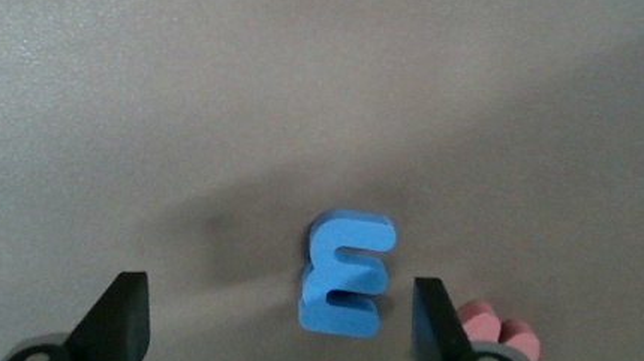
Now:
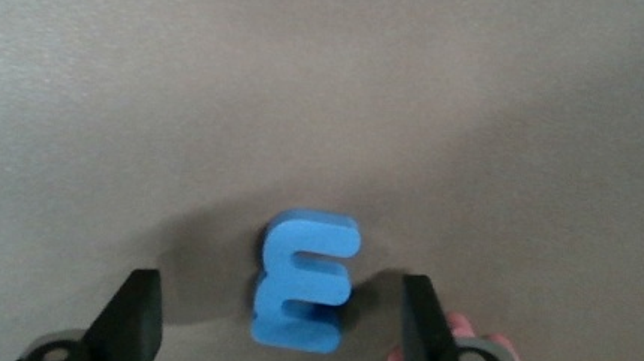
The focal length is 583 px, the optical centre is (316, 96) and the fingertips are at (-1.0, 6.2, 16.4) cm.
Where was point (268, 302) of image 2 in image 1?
[314, 292]
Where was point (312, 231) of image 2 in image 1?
[352, 228]
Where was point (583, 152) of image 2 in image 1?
[591, 154]
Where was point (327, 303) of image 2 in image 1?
[367, 293]
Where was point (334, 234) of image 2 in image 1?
[373, 231]
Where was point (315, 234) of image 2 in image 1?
[355, 231]
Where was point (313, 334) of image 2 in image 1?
[355, 321]
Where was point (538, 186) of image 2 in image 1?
[552, 185]
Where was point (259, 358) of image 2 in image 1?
[307, 344]
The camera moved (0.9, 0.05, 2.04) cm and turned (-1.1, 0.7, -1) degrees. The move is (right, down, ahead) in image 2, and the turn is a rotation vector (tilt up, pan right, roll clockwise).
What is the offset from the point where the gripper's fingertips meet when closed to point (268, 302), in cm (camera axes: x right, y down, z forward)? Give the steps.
Same point in image 1: (314, 292)
Lens distortion: small
With the camera's turn undone = (314, 292) rotated by (1.1, -0.7, 1) degrees = (304, 280)
Shift in x = 304 - 268 = 36 px
Pixels from centre = 304 - 316 = -12 px
Depth = (focal length * move right - pixels from centre * move ahead) / shift = (583 * 0.9 - (-12) * 2.04) / 36 = (524.7 - (-24.48)) / 36 = 549.18 / 36 = 15.3 cm
Right of the camera = (x - centre x) * depth / focal length = (268 - 316) * 15.3 / 583 = -1.3 cm
Down from the camera = (y - centre y) * depth / focal length = (302 - 96) * 15.3 / 583 = 5.4 cm
Offset = (right, down, depth) - fingertips = (-1.3, 5.4, 15.3) - (-1.0, 6.2, 16.4) = (-0.3, -0.8, -1.1) cm
Would closing now pinch that exact spot? yes
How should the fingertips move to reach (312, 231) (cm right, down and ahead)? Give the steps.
Same point in image 1: (352, 228)
Lens distortion: small
With the camera's turn undone = (352, 228) rotated by (1.1, -0.7, 1) degrees = (343, 217)
Shift in x = 343 - 312 = 31 px
Pixels from centre = 343 - 316 = 27 px
Depth = (focal length * move right - pixels from centre * move ahead) / shift = (583 * 0.9 - 27 * 2.04) / 31 = (524.7 - 55.08) / 31 = 469.62 / 31 = 15.1 cm
Right of the camera = (x - centre x) * depth / focal length = (312 - 316) * 15.1 / 583 = -0.1 cm
Down from the camera = (y - centre y) * depth / focal length = (231 - 96) * 15.1 / 583 = 3.5 cm
Offset = (right, down, depth) - fingertips = (-0.1, 3.5, 15.1) - (-1.0, 6.2, 16.4) = (0.9, -2.7, -1.3) cm
Would closing now pinch that exact spot? no
